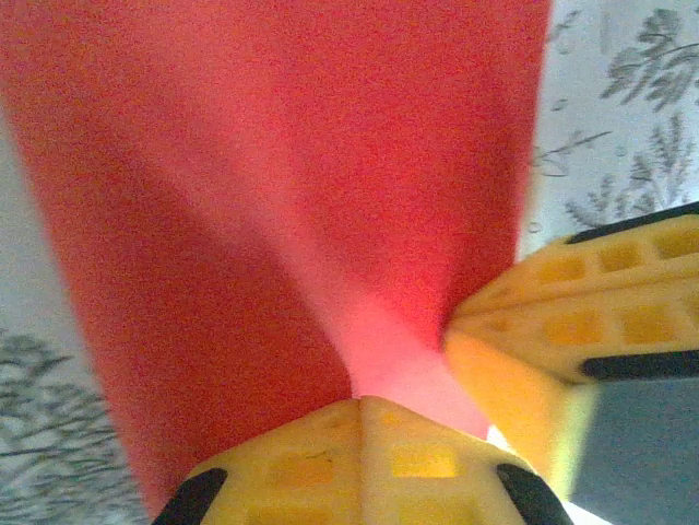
true distance the spot at pixel (541, 36) to the spot at pixel (579, 439): 7.8 cm.
the spot at pixel (582, 208) depth (from camera): 11.9 cm.
the spot at pixel (579, 439) distance from viewpoint: 7.5 cm.
distance the spot at pixel (614, 19) to the spot at pixel (372, 198): 7.4 cm.
nearer of the spot at pixel (308, 211) and the spot at pixel (614, 19): The spot at pixel (308, 211).
